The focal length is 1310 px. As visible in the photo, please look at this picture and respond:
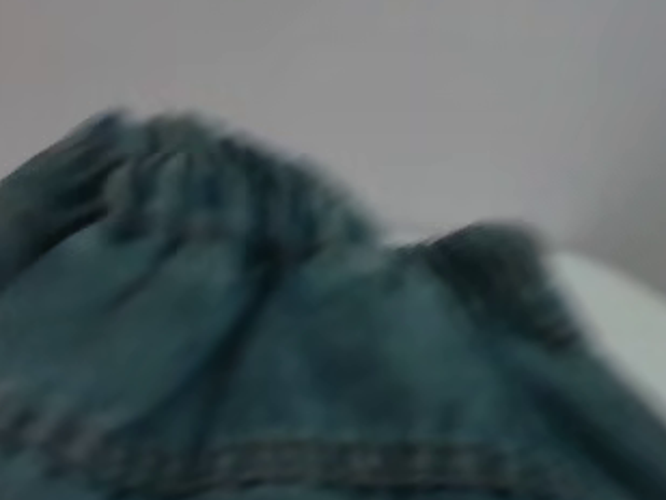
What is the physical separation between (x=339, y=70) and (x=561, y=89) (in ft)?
0.491

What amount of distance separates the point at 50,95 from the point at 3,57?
26 mm

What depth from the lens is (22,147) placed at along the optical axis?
49.4 cm

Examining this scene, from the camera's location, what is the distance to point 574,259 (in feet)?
2.472

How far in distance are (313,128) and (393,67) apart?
4.6 centimetres

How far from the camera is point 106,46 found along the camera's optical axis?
0.493 metres

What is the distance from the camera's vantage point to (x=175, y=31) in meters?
0.508

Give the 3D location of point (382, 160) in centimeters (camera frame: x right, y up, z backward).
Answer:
(2.3, 4.2, -61.5)

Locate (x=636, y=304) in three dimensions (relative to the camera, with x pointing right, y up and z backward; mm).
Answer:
(175, -32, -754)

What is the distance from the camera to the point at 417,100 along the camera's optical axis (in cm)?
60.8

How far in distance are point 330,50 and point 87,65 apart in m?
0.114

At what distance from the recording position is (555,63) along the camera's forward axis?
652 mm

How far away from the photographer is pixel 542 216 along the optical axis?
2.340ft

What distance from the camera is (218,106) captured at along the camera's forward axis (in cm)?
54.1

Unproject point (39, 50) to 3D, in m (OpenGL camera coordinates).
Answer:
(-0.105, 0.072, -0.477)

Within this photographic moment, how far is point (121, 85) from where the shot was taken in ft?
1.661
